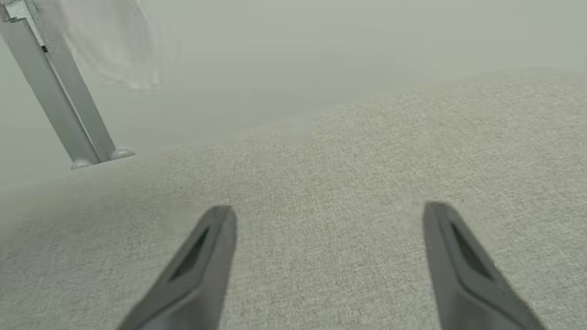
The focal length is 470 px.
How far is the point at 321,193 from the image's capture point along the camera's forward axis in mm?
315

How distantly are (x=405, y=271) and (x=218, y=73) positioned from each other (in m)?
0.565

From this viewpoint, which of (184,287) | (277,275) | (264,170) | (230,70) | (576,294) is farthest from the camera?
(230,70)

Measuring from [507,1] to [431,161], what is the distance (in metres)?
0.564

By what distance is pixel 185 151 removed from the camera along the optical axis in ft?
1.388

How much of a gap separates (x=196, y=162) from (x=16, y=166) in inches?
20.21

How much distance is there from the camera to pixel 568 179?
0.924 feet

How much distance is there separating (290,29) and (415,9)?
0.200 metres

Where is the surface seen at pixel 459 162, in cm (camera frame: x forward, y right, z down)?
(31.7, 11.4, -0.2)

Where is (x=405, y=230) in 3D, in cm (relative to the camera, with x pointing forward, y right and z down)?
(26.8, 6.5, 3.8)

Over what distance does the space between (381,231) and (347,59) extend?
1.752 ft

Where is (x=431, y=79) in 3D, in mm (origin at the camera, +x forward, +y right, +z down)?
(799, 237, -146)

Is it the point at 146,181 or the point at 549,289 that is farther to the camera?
the point at 146,181

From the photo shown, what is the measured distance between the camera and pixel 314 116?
0.440 metres

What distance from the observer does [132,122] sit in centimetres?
75.9

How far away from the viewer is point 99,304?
0.862ft

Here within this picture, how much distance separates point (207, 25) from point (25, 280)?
0.497m

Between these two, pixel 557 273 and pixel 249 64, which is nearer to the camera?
pixel 557 273

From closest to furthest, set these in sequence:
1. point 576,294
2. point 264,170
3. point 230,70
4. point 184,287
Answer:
point 184,287 → point 576,294 → point 264,170 → point 230,70

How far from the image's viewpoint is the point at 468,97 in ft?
1.369

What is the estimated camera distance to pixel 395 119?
1.311 ft

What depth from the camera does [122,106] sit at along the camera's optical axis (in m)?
0.744

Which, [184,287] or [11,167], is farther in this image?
[11,167]
